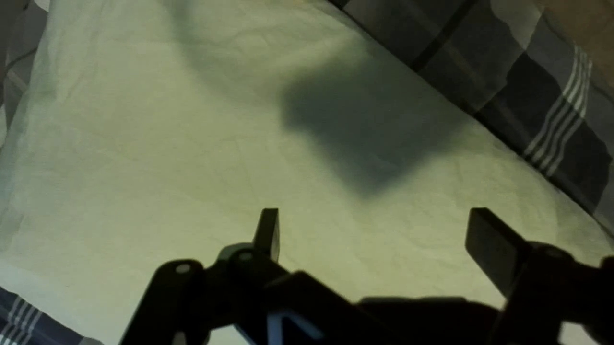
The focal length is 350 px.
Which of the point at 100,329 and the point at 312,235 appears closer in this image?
the point at 312,235

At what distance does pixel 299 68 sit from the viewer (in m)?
0.270

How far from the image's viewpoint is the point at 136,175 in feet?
1.008

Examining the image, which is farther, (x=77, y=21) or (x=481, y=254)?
(x=77, y=21)

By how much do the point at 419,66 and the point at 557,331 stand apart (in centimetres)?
27.3

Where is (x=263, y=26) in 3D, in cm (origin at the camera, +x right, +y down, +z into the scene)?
(-3.5, -11.3, 26.8)

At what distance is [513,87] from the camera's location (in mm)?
335

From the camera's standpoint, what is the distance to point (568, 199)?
29.9cm

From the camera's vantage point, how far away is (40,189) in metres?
0.321

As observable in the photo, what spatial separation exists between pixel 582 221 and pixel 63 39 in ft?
1.494

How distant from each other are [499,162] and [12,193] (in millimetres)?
428

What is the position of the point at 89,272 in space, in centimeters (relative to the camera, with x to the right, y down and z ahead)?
(-21.7, 9.7, 34.9)

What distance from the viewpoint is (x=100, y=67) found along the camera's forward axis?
288 mm

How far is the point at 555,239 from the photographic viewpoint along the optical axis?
0.283m

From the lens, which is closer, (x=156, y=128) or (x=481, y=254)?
(x=481, y=254)

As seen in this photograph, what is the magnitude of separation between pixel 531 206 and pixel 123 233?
1.165ft

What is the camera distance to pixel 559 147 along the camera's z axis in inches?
13.58
